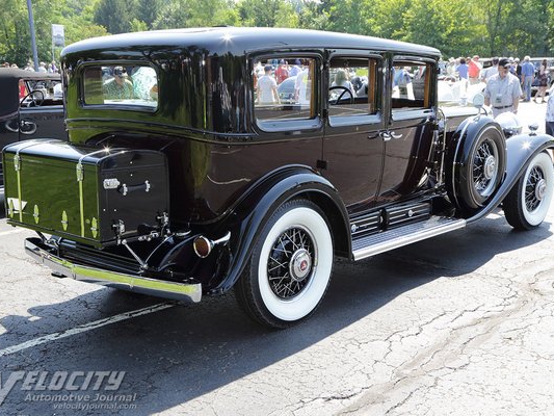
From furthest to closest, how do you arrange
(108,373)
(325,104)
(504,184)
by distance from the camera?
(504,184) → (325,104) → (108,373)

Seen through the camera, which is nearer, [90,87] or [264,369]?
[264,369]

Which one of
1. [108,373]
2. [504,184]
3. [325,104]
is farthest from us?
[504,184]

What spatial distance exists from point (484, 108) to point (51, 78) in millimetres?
5543

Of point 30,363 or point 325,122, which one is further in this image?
point 325,122

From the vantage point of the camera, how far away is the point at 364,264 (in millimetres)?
5308

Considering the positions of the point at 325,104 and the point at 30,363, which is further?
the point at 325,104

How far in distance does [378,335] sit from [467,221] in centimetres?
192

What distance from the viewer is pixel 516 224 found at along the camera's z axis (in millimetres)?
6181

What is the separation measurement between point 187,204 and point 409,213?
217 cm

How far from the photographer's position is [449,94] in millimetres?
6516

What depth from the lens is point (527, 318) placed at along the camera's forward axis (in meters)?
4.06

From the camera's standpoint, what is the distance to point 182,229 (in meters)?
3.81

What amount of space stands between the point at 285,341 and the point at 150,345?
2.72 feet

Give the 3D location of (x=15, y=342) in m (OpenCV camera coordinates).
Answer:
(-1.62, 0.83, 3.78)

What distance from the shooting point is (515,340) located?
374cm

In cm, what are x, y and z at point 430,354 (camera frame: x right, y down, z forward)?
(91, 86, 358)

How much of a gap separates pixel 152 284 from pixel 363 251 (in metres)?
1.59

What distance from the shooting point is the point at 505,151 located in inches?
228

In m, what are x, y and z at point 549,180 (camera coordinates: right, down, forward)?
(2.83, -0.29, 6.32)

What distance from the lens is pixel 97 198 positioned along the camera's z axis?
3258 mm

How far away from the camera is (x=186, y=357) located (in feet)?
11.7

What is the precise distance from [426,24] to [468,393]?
46.8 metres
